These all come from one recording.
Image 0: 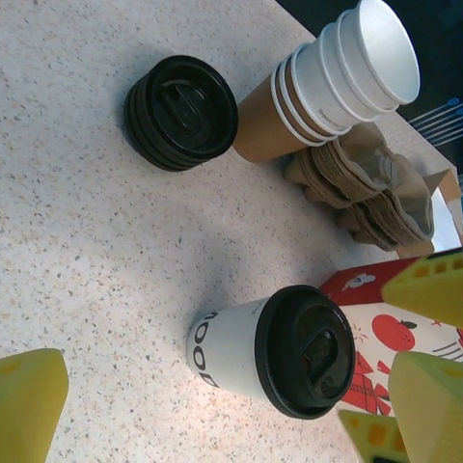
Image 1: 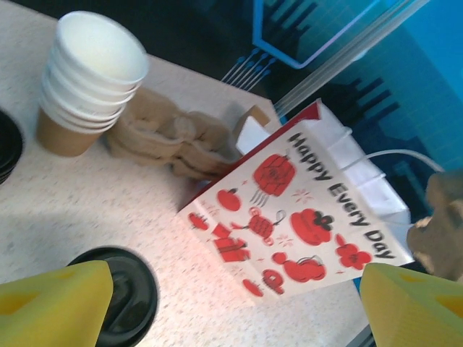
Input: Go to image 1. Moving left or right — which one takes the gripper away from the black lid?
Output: right
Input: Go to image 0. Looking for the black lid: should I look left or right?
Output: right
